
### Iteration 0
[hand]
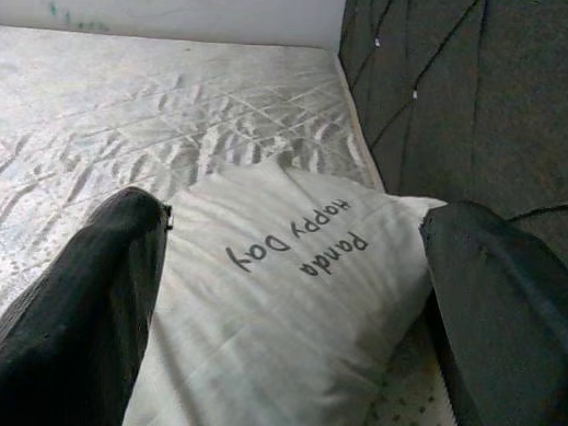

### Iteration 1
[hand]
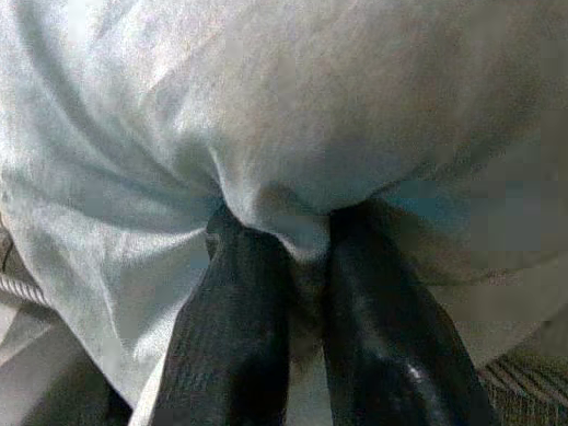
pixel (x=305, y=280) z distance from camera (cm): 7
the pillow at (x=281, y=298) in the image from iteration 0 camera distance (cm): 36
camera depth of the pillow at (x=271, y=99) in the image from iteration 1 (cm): 6
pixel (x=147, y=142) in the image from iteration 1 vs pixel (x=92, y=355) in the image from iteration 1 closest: pixel (x=147, y=142) in the image from iteration 1
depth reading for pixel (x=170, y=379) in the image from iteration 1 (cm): 6
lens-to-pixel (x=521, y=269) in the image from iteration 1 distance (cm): 10
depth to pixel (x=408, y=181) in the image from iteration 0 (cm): 64
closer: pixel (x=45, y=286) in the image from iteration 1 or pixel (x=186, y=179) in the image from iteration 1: pixel (x=186, y=179) in the image from iteration 1
